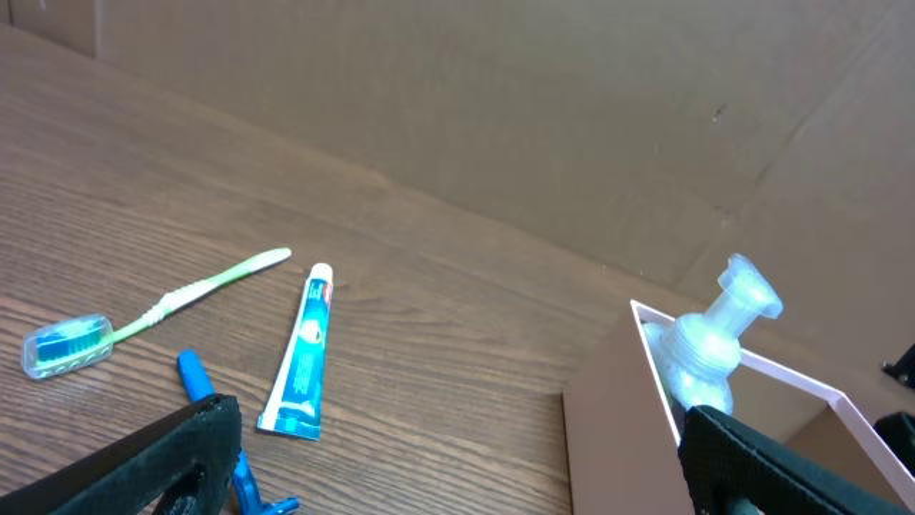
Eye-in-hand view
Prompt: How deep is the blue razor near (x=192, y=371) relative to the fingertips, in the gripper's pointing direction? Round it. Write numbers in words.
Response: Thirteen centimetres

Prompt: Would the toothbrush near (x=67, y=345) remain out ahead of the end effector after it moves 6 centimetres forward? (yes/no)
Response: Yes

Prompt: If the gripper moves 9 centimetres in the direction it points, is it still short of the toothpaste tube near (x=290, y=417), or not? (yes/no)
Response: Yes

